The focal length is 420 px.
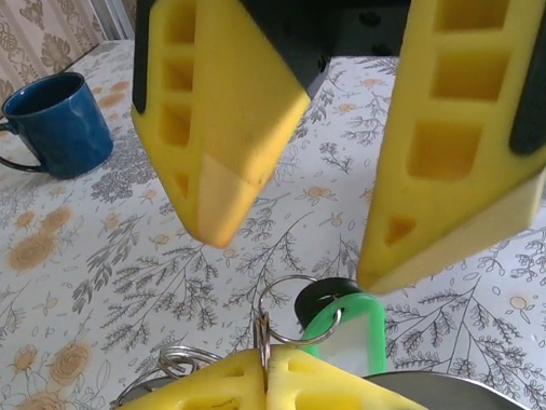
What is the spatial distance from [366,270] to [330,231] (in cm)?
25.7

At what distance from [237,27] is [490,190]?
68 millimetres

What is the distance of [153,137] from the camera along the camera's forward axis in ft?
0.34

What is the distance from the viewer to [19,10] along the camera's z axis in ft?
2.12

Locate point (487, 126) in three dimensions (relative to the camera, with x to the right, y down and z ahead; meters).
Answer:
(0.034, -0.012, 0.067)

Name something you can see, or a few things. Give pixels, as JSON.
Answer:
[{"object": "thin wire ring", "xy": [283, 306]}, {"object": "green-headed key", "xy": [351, 328]}, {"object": "black key", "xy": [327, 295]}]

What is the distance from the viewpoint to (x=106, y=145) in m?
0.47

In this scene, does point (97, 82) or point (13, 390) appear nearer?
point (13, 390)

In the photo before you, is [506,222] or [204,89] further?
[204,89]

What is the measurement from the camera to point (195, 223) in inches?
3.91

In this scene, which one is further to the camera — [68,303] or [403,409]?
[68,303]

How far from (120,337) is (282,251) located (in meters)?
0.13

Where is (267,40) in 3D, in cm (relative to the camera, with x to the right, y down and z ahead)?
(-0.2, -4.4, 11.4)

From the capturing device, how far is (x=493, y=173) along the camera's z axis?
0.219ft

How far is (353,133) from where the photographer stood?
1.395 ft

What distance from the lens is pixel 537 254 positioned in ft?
0.93

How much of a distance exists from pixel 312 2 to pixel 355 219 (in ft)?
0.76

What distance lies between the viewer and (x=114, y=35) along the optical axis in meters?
0.81
